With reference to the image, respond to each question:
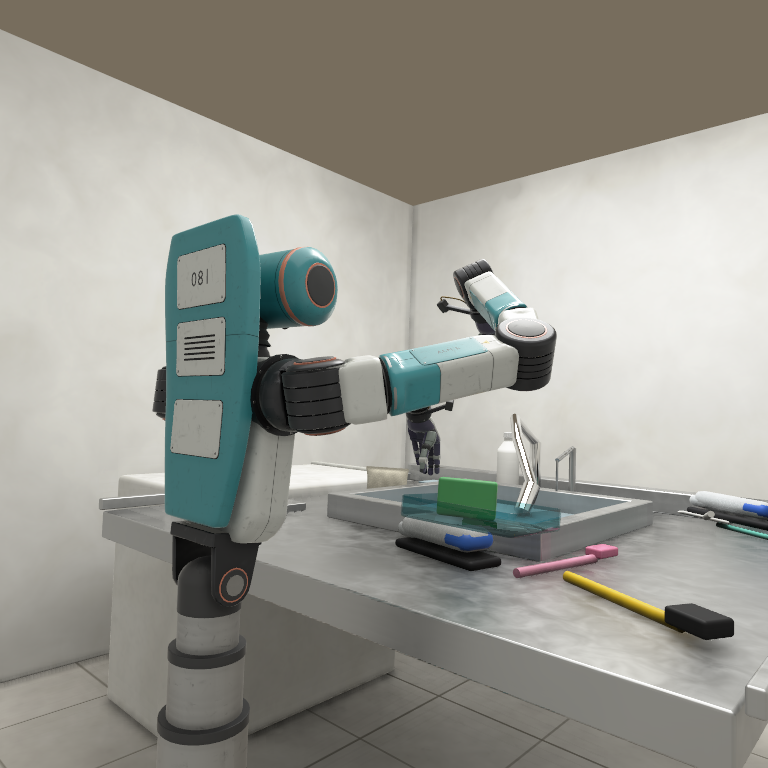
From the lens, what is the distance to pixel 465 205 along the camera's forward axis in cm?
400.0

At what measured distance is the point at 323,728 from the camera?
2.143 m

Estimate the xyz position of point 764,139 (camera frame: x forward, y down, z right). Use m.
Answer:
(2.855, -1.155, 1.797)

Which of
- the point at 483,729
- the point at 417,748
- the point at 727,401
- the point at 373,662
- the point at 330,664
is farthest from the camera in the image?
the point at 727,401

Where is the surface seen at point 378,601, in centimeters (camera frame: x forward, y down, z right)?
(106.7, 38.4, -1.0)

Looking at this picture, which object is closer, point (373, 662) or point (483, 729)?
point (483, 729)

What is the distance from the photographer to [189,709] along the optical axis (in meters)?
0.914

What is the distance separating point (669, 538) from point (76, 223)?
101.62 inches

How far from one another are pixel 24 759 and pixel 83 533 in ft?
3.016

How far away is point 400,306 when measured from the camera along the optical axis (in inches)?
165.44

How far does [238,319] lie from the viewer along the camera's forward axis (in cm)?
89.9

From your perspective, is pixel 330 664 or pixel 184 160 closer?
pixel 330 664

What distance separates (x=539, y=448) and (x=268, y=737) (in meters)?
1.406

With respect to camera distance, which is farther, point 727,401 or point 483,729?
point 727,401

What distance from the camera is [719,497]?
1923 millimetres

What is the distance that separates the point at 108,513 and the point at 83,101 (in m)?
1.884

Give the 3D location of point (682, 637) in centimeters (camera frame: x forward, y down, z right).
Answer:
(92.9, 39.0, 45.9)

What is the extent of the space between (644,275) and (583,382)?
65.1cm

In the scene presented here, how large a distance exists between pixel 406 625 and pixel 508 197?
128.47 inches

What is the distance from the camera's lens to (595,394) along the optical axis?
333.7cm

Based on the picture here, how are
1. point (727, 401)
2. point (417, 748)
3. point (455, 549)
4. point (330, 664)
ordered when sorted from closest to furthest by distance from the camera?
1. point (455, 549)
2. point (417, 748)
3. point (330, 664)
4. point (727, 401)

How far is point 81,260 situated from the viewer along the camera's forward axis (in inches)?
103.49

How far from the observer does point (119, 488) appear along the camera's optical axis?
2318mm
